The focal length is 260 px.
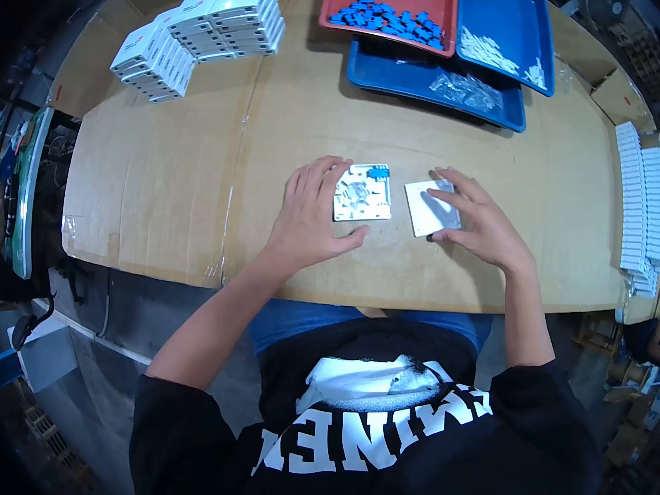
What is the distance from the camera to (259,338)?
450 mm

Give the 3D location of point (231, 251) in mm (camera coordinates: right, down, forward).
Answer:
(-165, 6, 403)

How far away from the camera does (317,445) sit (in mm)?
220

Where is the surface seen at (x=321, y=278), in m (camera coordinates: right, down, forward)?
(-0.014, 0.050, 0.404)

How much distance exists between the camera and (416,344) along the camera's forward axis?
404 millimetres

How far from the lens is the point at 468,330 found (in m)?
0.442

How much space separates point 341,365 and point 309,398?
0.073 meters

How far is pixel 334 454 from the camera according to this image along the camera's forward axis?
21.1 centimetres

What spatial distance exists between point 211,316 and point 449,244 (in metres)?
0.379

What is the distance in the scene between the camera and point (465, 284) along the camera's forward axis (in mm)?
399

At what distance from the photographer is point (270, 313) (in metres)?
0.445

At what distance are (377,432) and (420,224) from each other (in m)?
0.315

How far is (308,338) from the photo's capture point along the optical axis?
421 mm

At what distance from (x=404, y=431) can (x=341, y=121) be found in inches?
18.59

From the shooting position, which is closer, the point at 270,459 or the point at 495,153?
the point at 270,459

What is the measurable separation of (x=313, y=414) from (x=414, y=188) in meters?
0.359

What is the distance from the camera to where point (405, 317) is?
448 millimetres

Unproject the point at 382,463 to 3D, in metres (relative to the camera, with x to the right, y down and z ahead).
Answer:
(0.051, 0.234, 0.197)

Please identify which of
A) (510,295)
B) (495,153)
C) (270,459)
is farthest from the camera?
(495,153)

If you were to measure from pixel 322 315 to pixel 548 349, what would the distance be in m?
0.412

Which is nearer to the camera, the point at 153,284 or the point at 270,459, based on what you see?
the point at 270,459

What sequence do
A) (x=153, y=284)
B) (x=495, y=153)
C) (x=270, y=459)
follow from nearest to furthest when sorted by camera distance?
(x=270, y=459)
(x=495, y=153)
(x=153, y=284)
